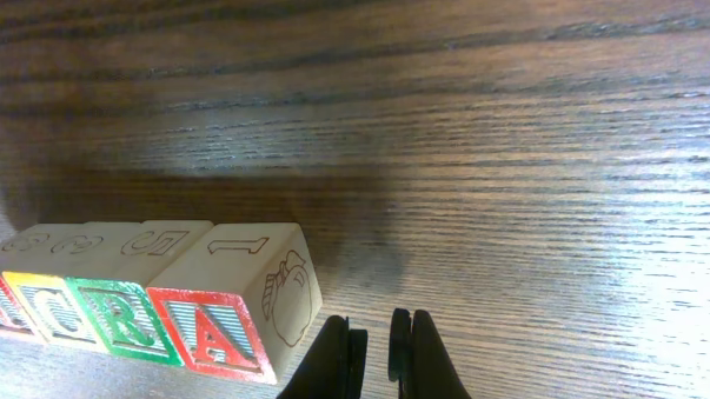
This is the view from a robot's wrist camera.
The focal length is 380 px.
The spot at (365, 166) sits 9.4 centimeters from the camera.
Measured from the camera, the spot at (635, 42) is 6.6 centimeters away.
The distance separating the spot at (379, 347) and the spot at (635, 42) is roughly 10.3 centimeters.
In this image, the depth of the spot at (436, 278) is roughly 10.3 centimeters.
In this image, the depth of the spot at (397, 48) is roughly 7.9 centimeters.
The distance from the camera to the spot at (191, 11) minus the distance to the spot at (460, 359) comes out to -2.5 centimeters.
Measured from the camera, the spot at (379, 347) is 12.3 centimeters away.
